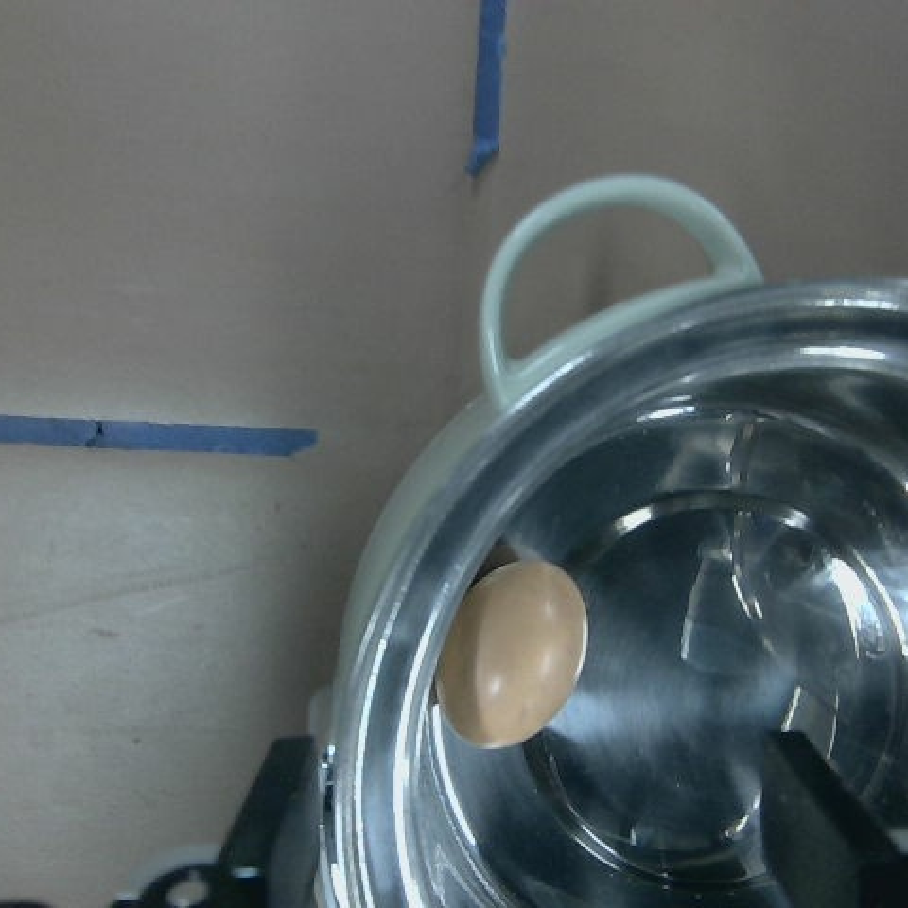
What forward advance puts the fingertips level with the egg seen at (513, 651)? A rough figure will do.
10 centimetres
